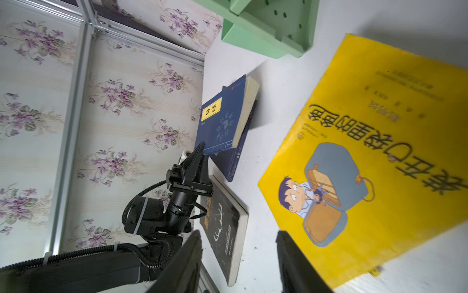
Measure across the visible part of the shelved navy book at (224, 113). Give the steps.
Real span ≈ 14.4 cm
Edges: (210, 154), (236, 80)
Apparent span = √((236 − 210)² + (154 − 80)²) = 78 px
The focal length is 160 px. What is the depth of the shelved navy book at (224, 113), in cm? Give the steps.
Depth = focal length × real span / apparent span = 160 × 14.4 / 78 = 29.5 cm
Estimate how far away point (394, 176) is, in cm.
12.7
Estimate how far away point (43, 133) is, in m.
0.486
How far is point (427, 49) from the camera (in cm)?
12.8
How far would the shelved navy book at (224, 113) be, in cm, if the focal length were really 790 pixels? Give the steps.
Depth = focal length × real span / apparent span = 790 × 14.4 / 78 = 145.8 cm
